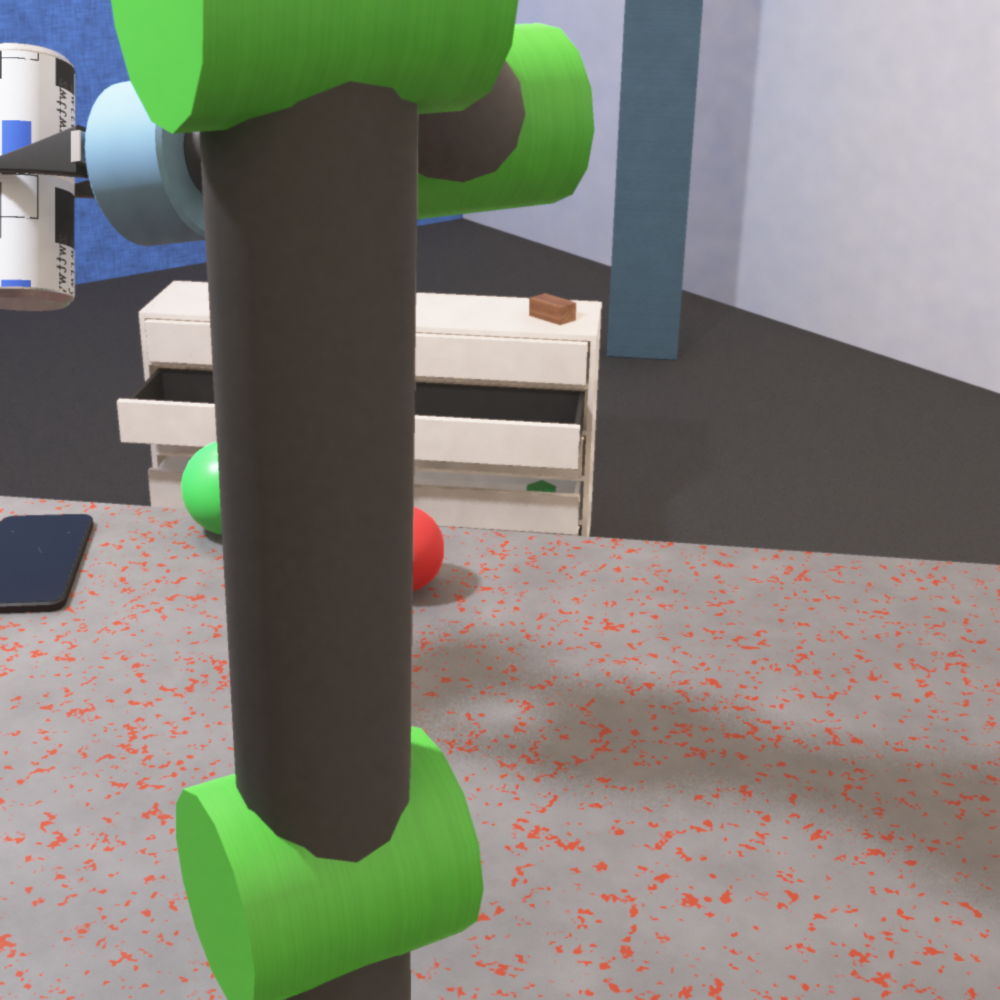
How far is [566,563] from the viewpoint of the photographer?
1095 mm

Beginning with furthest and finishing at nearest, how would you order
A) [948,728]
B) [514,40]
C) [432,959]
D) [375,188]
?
[948,728] → [432,959] → [514,40] → [375,188]

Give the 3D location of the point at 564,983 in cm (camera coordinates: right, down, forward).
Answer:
(3.1, 23.3, 69.3)

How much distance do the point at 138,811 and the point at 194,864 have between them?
0.282 meters

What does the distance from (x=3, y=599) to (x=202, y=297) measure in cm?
163.6

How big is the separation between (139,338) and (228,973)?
3.364 metres

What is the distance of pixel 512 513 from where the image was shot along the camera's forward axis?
250.3 centimetres

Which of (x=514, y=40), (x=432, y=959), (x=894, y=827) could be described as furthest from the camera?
(x=894, y=827)

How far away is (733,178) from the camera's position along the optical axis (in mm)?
3968

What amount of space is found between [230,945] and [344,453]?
0.198 meters

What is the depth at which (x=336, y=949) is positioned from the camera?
0.513 m

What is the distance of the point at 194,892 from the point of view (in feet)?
1.813

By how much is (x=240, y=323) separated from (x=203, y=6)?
0.327 feet

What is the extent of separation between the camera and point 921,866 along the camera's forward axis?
0.777 metres

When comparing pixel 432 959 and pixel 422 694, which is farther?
pixel 422 694

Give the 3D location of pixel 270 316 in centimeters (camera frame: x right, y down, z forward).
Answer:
(-6.7, -5.4, 42.0)

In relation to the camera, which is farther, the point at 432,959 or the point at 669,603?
the point at 669,603

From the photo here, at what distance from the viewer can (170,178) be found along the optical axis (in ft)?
2.295

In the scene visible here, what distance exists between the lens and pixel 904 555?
2.673m

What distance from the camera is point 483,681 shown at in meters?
0.940

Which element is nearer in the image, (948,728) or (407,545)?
(407,545)

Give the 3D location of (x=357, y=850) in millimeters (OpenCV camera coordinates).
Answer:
(-51, 124, 511)

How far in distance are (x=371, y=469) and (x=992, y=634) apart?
0.687m
